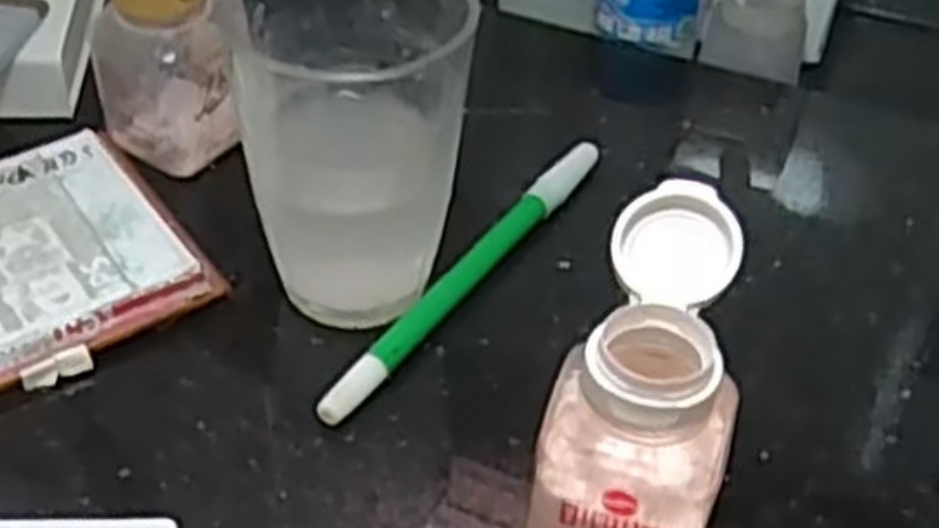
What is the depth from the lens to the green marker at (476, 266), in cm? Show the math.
Edges: (319, 422), (597, 145)
Physical size parallel to the image plane ≈ 12.0 cm
Apparent size = √((597 - 319)² + (422 - 145)²) = 392 px
Focal length ≈ 1180 px
Depth = focal length × physical size / apparent size = 1180 × 12.0 / 392 = 36.1 cm
